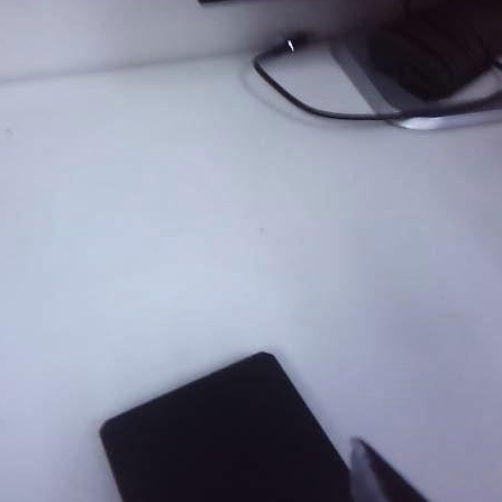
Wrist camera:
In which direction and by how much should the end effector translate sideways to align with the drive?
16 millimeters right
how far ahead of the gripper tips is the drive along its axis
72 millimeters
